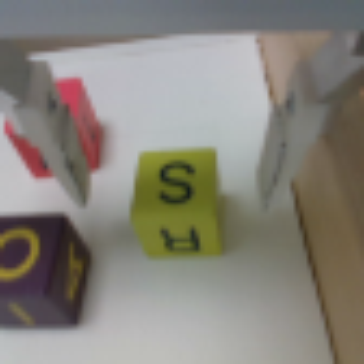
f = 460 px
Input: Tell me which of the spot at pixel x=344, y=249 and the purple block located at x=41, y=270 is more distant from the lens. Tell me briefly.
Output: The farther one is the purple block located at x=41, y=270.
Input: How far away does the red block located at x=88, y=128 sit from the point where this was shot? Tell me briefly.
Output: 222 millimeters from the camera.
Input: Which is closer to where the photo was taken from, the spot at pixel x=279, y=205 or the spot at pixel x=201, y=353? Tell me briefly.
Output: The spot at pixel x=201, y=353, I think.
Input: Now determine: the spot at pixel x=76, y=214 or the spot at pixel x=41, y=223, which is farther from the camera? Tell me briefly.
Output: The spot at pixel x=76, y=214, I'd say.
